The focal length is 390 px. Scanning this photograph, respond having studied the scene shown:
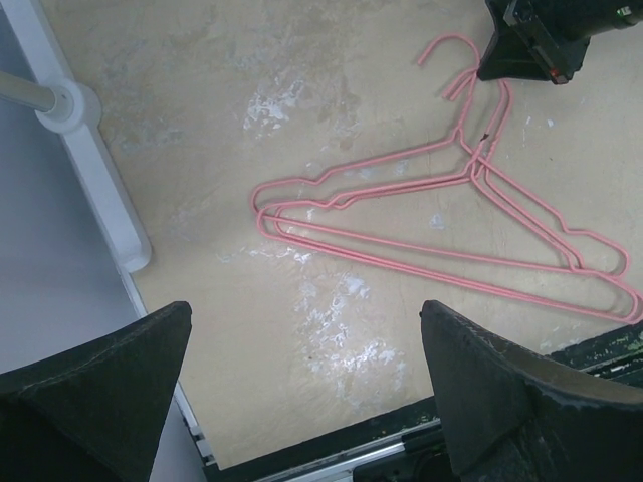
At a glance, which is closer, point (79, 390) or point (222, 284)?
point (79, 390)

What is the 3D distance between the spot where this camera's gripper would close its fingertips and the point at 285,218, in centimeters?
28.4

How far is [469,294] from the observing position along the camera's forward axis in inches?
16.57

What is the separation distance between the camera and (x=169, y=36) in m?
0.41

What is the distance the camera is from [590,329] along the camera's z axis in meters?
0.42

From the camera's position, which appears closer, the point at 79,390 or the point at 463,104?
the point at 79,390

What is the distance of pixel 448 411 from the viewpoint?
4.61 inches

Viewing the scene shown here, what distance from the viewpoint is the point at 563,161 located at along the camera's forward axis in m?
0.40

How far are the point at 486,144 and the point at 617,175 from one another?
13.8 cm

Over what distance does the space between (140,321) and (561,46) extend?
33.0 cm

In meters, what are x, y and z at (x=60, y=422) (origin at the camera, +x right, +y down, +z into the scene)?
(-0.051, 0.034, 0.075)

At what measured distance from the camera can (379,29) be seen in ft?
1.31

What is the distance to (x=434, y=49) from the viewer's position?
39.7 cm

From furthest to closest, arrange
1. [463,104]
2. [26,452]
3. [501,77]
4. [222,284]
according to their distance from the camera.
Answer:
[222,284] → [463,104] → [501,77] → [26,452]

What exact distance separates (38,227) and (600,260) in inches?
23.02

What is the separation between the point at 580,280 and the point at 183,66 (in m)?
0.48

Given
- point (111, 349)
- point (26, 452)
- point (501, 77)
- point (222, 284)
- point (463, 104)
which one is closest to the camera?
point (26, 452)

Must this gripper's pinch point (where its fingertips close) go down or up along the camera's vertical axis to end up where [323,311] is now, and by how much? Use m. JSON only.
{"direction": "down", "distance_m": 0.050}

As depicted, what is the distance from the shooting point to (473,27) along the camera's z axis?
39.3 centimetres

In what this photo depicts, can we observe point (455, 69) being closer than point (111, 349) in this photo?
No

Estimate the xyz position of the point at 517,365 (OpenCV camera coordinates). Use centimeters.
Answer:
(4.1, 2.6, 8.4)

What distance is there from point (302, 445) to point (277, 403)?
0.06 meters

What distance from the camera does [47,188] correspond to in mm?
423

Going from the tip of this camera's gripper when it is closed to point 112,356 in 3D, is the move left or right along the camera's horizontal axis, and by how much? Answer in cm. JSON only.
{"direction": "left", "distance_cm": 4.3}

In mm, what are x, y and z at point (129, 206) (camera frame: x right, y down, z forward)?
(-216, -42, 425)

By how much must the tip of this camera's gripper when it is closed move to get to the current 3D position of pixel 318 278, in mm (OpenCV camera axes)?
(0, 13, 281)

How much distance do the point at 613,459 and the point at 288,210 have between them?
1.259 feet
